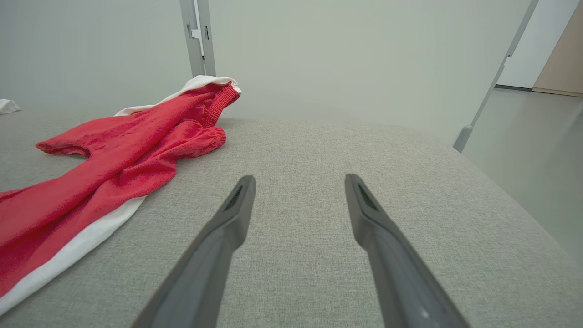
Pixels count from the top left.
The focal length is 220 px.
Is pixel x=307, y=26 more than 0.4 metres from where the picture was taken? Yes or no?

Yes

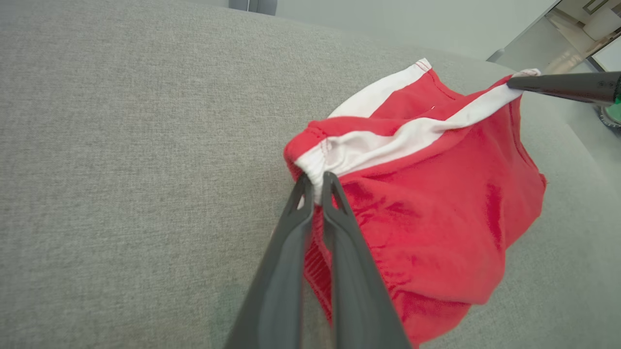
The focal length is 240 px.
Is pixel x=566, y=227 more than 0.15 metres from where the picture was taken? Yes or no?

Yes

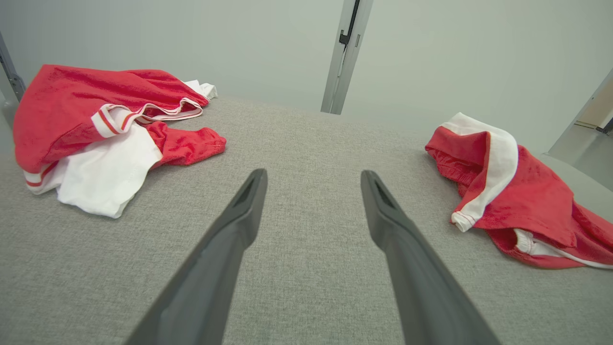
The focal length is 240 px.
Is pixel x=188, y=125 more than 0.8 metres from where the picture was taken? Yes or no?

No

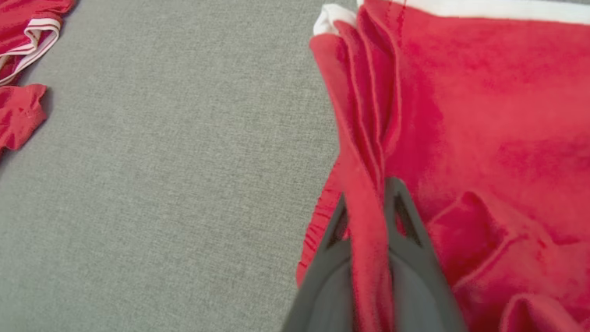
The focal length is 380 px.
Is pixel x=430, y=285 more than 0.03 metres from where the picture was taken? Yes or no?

Yes

